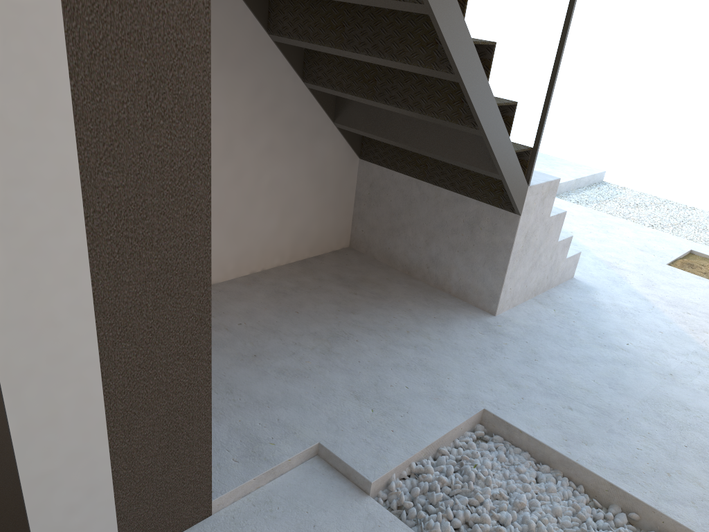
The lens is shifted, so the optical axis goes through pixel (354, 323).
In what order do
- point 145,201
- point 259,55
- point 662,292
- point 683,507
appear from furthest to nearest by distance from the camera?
point 662,292 → point 259,55 → point 683,507 → point 145,201

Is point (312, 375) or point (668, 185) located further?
point (668, 185)

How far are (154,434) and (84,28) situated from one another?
1.01m

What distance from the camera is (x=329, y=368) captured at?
8.94 ft

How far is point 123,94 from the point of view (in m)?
1.23

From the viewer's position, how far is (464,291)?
3469 millimetres

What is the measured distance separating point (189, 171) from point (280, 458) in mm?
1141

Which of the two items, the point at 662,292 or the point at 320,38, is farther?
the point at 662,292

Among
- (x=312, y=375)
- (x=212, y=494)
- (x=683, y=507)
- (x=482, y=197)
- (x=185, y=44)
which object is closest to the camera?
(x=185, y=44)

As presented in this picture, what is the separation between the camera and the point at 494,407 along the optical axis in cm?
261

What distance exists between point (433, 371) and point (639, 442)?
898mm

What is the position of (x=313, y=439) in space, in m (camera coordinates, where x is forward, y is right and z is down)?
(2.29, -0.15, 0.43)

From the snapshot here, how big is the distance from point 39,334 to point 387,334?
1.93m

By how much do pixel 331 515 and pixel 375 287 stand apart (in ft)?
5.61

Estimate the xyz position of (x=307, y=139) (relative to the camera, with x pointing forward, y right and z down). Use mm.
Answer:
(3381, -262, -1019)

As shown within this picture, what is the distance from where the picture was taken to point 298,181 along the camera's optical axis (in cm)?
346

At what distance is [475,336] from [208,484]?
1.68 meters

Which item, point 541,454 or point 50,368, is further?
point 541,454

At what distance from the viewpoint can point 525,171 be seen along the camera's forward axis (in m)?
2.99

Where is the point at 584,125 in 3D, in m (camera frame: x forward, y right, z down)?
(14.34, 5.39, -4.66)

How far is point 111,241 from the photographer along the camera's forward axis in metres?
1.34

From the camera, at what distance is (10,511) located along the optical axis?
30 centimetres

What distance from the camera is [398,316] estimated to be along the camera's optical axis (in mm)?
3233
